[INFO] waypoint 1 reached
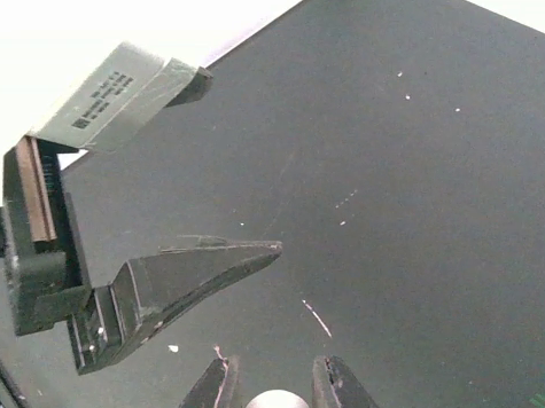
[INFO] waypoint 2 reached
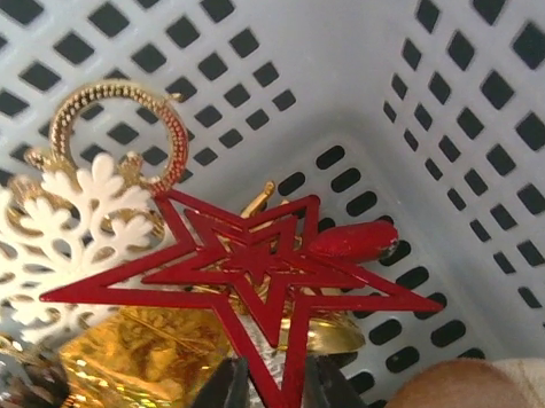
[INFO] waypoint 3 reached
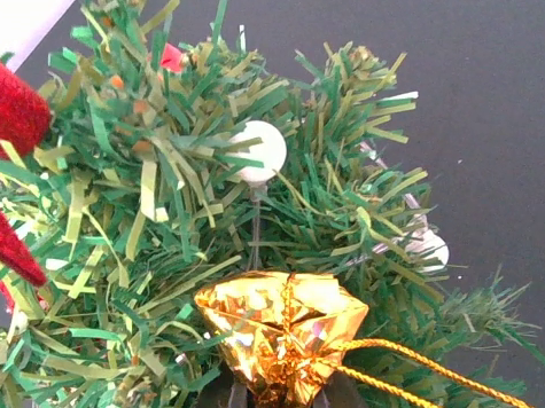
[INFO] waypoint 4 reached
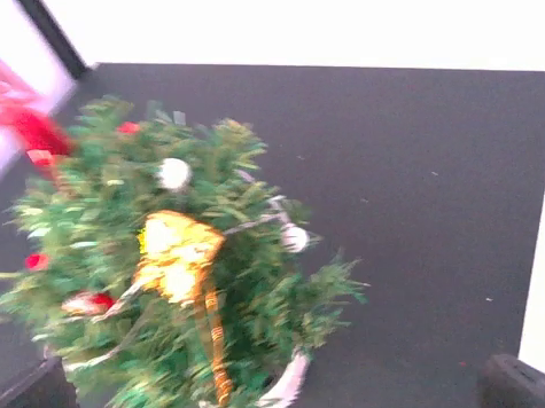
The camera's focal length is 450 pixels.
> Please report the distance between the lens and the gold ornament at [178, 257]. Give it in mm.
approx. 189 mm
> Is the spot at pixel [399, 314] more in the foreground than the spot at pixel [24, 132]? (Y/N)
N
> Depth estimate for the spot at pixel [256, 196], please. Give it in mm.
approx. 239 mm
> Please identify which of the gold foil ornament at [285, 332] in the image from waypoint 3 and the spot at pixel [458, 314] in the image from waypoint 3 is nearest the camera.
the gold foil ornament at [285, 332] in the image from waypoint 3
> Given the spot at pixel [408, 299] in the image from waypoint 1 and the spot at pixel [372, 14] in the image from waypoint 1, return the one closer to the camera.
the spot at pixel [408, 299] in the image from waypoint 1
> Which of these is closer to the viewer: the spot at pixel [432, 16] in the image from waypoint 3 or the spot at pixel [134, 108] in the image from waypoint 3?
the spot at pixel [134, 108] in the image from waypoint 3
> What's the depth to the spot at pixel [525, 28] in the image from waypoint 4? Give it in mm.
approx. 533 mm
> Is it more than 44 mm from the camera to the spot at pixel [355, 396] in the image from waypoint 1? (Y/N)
Y
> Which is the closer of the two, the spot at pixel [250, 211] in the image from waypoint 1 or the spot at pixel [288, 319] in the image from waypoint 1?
the spot at pixel [288, 319] in the image from waypoint 1
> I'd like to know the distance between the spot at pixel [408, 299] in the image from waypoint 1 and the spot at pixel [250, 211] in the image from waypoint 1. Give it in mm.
approx. 179 mm
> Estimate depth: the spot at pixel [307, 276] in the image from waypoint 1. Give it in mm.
approx. 425 mm
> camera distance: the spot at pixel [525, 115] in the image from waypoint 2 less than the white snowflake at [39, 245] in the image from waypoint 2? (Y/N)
Y
